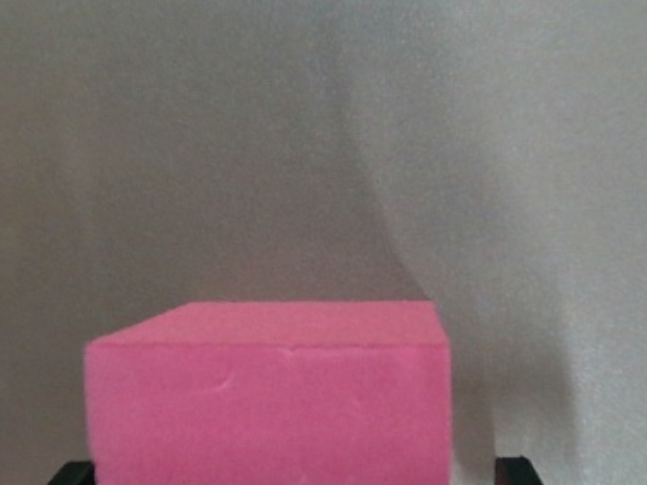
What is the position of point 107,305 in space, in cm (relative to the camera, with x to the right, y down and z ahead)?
(-5.4, 1.6, 16.8)

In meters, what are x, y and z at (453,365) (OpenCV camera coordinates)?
(0.032, 0.030, 0.161)

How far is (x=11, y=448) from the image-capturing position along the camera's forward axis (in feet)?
0.560

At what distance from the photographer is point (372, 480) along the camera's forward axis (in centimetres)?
10.9

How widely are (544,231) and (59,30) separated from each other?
13.1 centimetres

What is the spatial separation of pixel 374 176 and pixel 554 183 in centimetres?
4.4

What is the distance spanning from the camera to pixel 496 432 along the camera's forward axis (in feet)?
0.526

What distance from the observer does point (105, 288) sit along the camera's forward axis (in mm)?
168

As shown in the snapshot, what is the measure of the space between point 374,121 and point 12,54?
0.094m

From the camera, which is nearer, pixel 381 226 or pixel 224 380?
pixel 224 380

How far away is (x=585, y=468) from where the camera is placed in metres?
0.158

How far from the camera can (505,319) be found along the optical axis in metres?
0.160

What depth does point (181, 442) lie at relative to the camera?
112 mm

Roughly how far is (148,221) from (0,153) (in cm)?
4.3

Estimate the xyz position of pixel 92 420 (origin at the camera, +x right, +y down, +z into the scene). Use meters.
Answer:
(-0.039, 0.030, 0.115)

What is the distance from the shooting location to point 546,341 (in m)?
0.159

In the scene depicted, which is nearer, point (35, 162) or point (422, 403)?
point (422, 403)

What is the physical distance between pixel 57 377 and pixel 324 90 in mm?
98

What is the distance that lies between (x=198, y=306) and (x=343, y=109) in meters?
0.059

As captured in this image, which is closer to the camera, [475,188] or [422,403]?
[422,403]

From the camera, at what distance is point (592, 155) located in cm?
15.7
